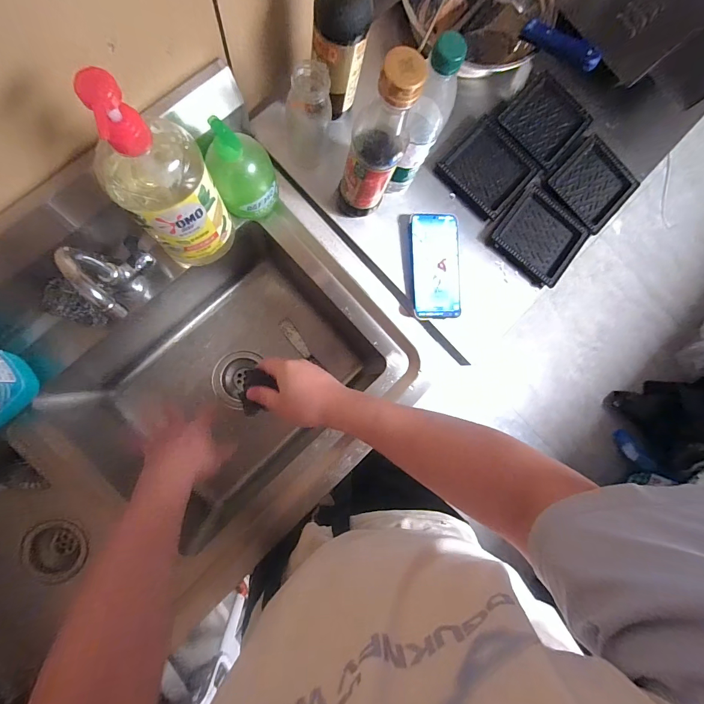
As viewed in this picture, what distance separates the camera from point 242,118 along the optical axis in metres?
0.501

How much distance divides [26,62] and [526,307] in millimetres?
1766

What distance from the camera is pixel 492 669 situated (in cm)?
19.9

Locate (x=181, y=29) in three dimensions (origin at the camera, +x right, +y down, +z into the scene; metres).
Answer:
(-0.195, -0.370, 0.413)

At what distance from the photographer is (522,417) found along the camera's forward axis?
1714mm

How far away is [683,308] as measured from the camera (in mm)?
1931

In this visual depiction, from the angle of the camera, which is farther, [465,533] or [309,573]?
[465,533]

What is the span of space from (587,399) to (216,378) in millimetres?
1696

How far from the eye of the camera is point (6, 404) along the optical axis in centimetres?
49.0

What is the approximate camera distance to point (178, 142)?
0.357 m

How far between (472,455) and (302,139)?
0.491 m

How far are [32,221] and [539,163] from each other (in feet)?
2.548

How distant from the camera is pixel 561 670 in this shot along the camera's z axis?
186 mm

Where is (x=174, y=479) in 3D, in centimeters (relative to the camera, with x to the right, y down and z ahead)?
(-20.7, 14.9, 42.0)

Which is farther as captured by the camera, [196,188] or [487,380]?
[487,380]

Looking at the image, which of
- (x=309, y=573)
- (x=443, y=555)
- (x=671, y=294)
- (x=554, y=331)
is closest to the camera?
(x=443, y=555)

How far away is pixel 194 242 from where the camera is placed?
479 millimetres

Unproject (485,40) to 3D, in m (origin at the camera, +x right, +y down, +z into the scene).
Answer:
(0.240, -0.559, 0.646)

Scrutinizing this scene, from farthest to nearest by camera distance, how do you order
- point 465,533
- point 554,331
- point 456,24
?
point 554,331 > point 456,24 > point 465,533

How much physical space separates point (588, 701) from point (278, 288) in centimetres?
73.7

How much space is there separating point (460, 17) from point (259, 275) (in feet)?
1.872

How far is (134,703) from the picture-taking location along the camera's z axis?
1.013 feet

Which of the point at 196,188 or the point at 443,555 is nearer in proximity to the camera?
the point at 443,555
